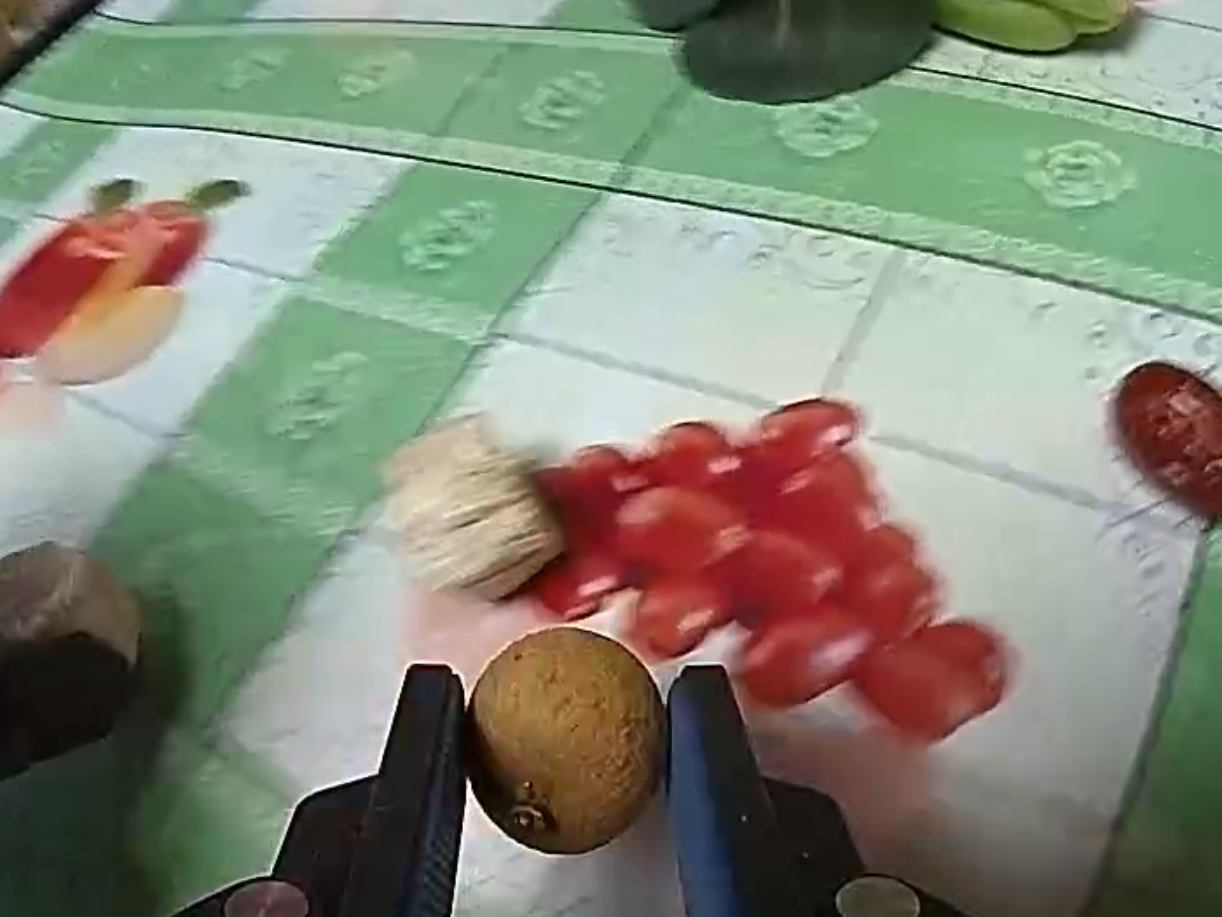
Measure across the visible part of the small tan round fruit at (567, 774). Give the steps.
Actual span ≈ 2.6 cm
Edge pixels: (567, 626), (567, 856)
Span in pixels = 856 − 626 = 230 px
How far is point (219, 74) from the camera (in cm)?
34.0
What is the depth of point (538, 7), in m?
0.303
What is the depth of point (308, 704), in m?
0.173
